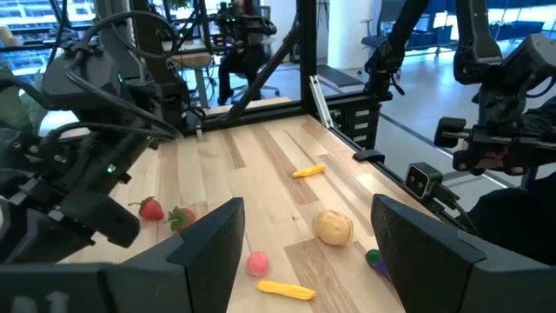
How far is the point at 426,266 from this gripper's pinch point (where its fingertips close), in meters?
0.05

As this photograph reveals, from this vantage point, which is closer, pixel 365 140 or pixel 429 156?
pixel 365 140

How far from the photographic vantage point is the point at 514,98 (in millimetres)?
421

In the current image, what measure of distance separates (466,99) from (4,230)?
4074mm

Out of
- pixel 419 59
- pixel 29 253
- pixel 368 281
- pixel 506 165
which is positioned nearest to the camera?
pixel 29 253

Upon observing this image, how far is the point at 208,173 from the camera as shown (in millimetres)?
554

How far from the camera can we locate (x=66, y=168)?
0.26 m

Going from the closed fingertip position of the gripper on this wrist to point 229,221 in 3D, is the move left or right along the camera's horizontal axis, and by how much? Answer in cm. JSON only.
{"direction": "left", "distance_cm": 2.5}

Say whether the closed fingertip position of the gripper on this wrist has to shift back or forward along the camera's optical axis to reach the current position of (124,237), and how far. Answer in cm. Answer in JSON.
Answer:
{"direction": "forward", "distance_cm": 14.2}

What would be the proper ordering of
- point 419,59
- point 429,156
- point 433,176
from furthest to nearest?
point 419,59 → point 429,156 → point 433,176

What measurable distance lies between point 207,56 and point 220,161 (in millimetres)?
1547

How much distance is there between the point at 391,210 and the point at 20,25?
4.94 metres

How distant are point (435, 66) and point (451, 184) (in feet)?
12.26

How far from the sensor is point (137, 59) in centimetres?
36.9

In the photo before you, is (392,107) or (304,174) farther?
(392,107)

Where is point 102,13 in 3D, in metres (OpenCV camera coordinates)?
(-0.249, -0.203, 0.388)

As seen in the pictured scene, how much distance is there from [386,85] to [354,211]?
0.56 meters

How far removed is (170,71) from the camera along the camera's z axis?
2.026 ft

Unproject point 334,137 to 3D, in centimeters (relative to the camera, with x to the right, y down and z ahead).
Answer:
(12.8, -5.1, 66.9)

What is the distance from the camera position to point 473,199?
5.825 ft

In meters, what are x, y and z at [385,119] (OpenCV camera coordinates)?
(1.112, -0.425, 2.994)

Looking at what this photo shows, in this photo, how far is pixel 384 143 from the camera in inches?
99.22

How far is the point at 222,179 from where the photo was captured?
0.53 meters

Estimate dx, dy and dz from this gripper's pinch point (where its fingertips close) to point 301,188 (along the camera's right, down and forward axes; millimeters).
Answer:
(25, 32, 387)

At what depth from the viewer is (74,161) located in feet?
0.87

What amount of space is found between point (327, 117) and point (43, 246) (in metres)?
0.62

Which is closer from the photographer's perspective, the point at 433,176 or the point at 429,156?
the point at 433,176
